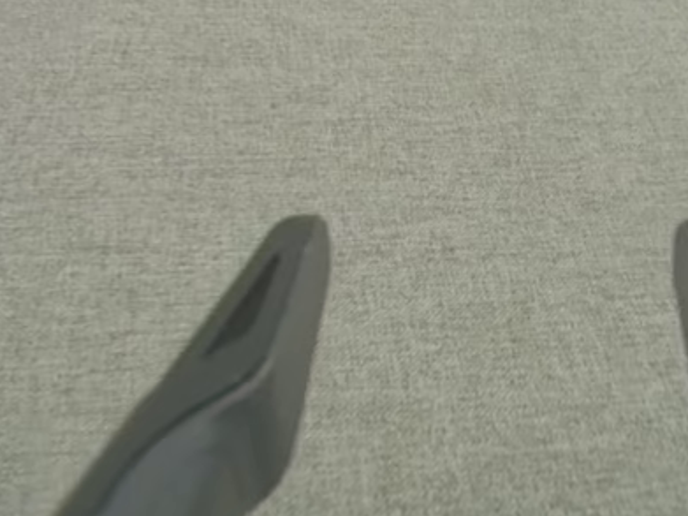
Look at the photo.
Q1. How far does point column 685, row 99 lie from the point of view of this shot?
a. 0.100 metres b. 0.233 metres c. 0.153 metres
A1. b. 0.233 metres

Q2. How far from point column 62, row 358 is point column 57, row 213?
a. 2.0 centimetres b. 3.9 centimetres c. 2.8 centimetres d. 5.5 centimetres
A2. b. 3.9 centimetres

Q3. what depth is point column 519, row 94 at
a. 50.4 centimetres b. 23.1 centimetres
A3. b. 23.1 centimetres

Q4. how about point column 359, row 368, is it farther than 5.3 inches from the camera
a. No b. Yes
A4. b. Yes

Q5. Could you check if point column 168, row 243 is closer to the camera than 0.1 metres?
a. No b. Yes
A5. a. No

